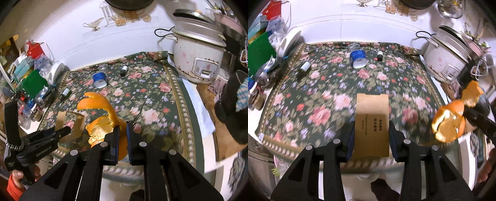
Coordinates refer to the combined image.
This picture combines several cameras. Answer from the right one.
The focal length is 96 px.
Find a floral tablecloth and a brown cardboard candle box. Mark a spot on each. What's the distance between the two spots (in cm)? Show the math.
Floral tablecloth: pixel (328, 86), depth ≈ 28.6 cm
Brown cardboard candle box: pixel (372, 119), depth ≈ 10.8 cm
Offset across the image ≈ 15.5 cm
Depth offset = 28.6 − 10.8 = 17.8 cm
Total distance = √(offset across the image² + depth offset²) = √(15.5² + 17.8²) = 23.6 cm
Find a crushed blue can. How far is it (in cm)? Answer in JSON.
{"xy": [357, 59], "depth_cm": 32.0}
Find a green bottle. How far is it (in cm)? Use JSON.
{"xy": [304, 69], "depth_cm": 27.4}
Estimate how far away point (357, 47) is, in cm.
42.5
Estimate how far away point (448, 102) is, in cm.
33.4
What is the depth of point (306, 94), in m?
0.254
